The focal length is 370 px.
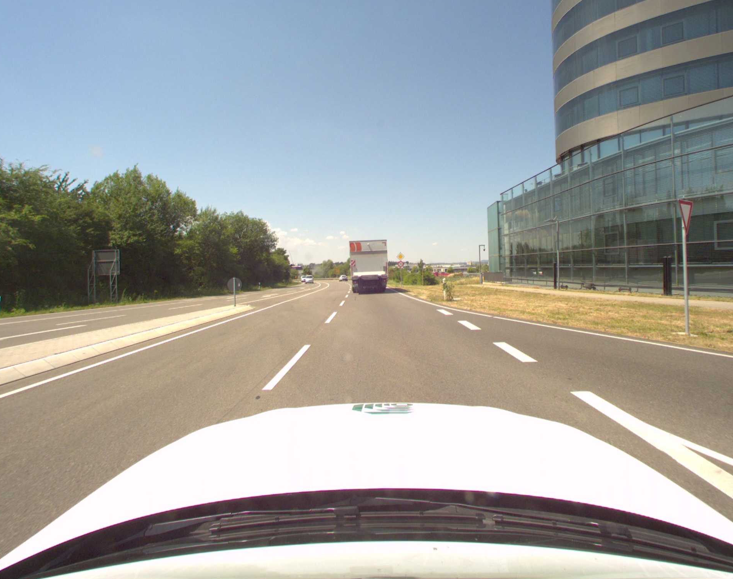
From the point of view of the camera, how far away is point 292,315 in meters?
12.9

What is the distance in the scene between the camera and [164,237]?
3790 centimetres

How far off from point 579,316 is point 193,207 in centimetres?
3629

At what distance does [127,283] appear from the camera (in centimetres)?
3608

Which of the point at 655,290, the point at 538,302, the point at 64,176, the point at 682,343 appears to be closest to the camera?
the point at 682,343

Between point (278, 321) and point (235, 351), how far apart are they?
13.5 ft

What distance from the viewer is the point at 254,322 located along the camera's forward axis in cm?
1132

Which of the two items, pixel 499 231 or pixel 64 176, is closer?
pixel 64 176

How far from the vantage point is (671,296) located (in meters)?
16.5

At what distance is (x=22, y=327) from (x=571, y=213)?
1161 inches

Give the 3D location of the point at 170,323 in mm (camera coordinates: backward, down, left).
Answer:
(-10344, 890, 5274)

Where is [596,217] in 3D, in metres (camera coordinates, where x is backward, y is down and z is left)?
(-23.84, -4.68, -15.23)

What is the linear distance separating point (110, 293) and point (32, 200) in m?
7.79

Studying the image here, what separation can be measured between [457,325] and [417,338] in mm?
1943

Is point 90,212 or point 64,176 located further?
point 64,176

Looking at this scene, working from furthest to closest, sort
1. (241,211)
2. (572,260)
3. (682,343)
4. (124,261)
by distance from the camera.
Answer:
(241,211), (124,261), (572,260), (682,343)

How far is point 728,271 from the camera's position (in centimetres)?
1709

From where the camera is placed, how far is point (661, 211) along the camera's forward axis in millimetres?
19306

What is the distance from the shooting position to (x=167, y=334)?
9505mm

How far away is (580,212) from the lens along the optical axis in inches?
1012

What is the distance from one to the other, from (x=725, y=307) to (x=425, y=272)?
57672mm

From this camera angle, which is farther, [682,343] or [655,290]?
[655,290]

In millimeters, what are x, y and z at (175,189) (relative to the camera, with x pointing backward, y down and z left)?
(-36276, -9664, 18463)
